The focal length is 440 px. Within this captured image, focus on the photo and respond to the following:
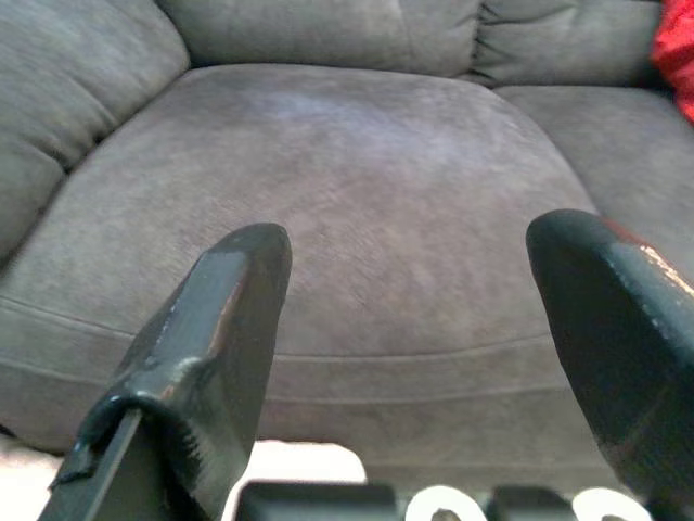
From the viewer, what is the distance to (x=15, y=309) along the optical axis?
0.28 metres

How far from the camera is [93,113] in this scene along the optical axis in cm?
39.4

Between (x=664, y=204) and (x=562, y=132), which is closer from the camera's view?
(x=664, y=204)

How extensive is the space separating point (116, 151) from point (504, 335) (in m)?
0.36

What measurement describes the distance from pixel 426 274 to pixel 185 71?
0.49m

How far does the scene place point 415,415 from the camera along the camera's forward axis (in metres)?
0.34

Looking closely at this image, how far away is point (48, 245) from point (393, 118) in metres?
0.32

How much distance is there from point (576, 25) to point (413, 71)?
10.09 inches

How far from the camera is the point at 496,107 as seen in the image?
530mm

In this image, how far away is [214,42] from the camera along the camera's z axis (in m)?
0.62

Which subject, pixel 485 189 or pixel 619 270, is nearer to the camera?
pixel 619 270

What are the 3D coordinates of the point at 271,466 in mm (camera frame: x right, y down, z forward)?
(-52, 151, 301)

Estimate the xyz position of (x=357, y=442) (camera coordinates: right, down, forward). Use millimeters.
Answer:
(9, 156, 350)

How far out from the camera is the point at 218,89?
1.638ft

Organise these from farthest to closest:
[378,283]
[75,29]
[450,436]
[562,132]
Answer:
[562,132], [75,29], [450,436], [378,283]

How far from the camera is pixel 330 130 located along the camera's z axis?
1.341 feet

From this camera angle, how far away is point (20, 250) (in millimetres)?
297

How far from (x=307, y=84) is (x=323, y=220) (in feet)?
0.86

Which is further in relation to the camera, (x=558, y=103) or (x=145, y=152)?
(x=558, y=103)

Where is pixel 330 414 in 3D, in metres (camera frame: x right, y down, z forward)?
(-0.012, 0.124, 0.327)

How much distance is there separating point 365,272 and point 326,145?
5.39 inches

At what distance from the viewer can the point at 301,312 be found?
11.82 inches

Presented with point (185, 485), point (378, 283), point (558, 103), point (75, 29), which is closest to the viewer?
point (185, 485)
